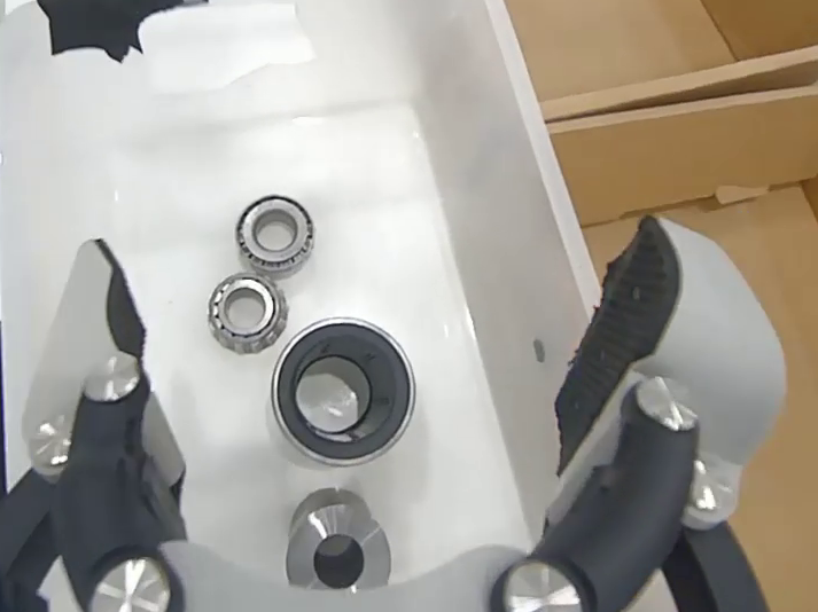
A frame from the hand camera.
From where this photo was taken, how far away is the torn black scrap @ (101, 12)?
20.7 cm, roughly.
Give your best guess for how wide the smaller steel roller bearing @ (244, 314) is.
Somewhere near 3.5 cm.
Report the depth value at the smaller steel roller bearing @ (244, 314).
Roughly 25.9 cm.
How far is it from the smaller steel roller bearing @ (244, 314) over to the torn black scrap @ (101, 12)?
Somewhere around 14.2 cm.
